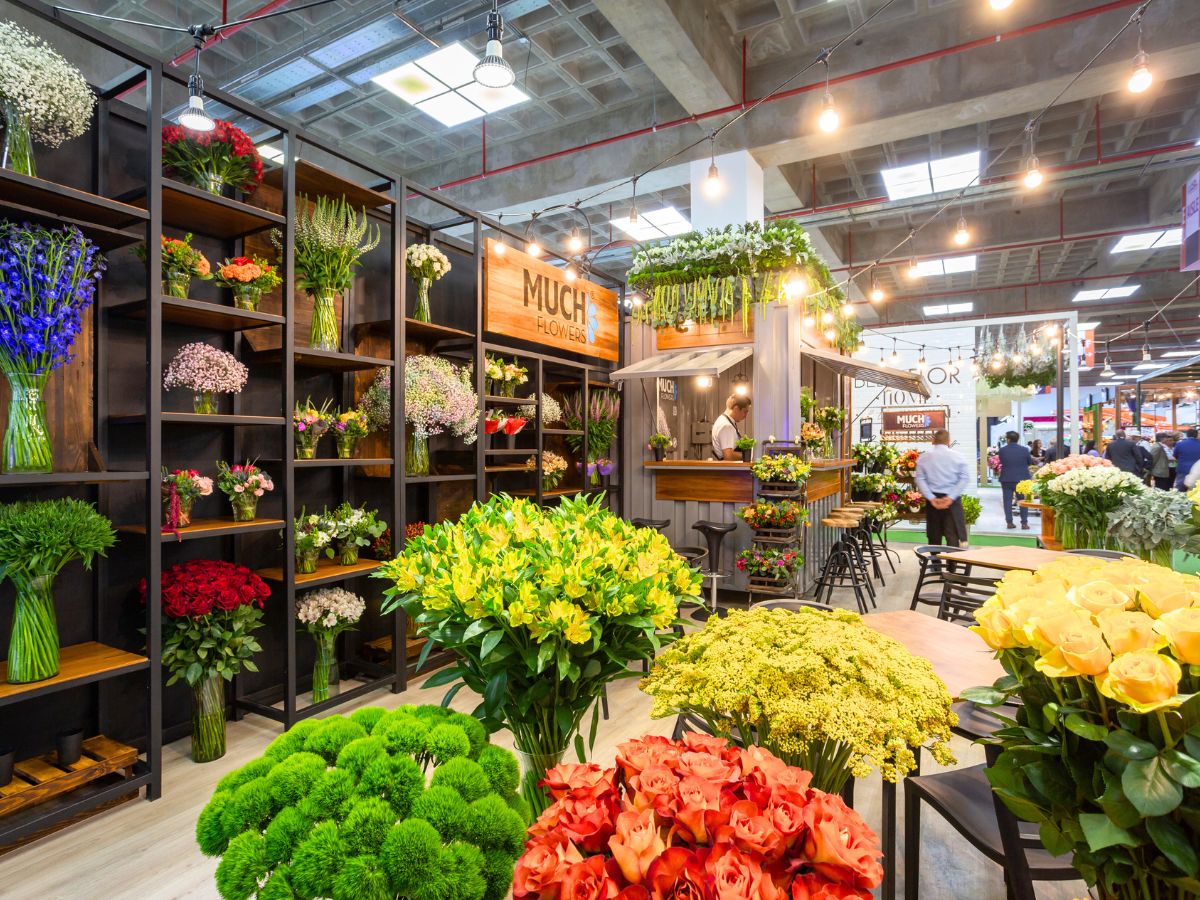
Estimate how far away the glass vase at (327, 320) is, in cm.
359.2
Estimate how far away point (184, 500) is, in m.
2.90
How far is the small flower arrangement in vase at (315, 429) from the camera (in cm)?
349.4
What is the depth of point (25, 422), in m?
2.40
